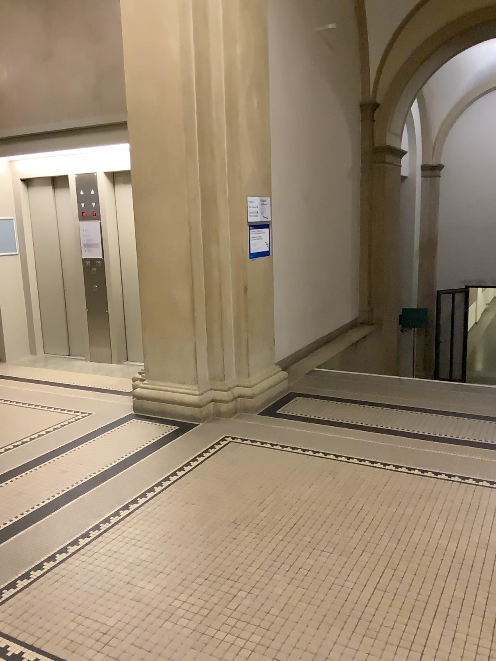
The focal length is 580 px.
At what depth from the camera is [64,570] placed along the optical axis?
2.74 meters

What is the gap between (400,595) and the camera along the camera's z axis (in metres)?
2.50

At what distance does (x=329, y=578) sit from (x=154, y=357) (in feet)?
8.83

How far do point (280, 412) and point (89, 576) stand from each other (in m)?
2.42

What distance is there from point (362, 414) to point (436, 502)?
149 centimetres

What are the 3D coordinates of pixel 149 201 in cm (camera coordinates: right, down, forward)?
(-78, -102, 456)

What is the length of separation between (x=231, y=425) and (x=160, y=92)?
264 cm

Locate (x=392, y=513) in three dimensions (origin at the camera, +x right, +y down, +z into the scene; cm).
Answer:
(79, 100, 319)

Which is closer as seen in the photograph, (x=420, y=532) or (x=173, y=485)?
(x=420, y=532)

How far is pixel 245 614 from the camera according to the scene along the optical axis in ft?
7.90

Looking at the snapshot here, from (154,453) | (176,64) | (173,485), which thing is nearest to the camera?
(173,485)

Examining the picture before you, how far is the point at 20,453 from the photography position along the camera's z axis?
4135 millimetres

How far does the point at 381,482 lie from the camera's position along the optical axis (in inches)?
140

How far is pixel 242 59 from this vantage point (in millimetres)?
4667

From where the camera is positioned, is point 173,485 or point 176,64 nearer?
point 173,485

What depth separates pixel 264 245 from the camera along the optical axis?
16.3 ft

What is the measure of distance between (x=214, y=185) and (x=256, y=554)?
9.57 ft

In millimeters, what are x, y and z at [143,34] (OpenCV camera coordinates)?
(-774, -2199, 4294)

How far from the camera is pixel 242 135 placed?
476 centimetres

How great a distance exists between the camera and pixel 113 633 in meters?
2.32

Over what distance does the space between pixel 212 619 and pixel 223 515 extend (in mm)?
851

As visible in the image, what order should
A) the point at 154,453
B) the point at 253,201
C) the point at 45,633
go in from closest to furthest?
the point at 45,633
the point at 154,453
the point at 253,201
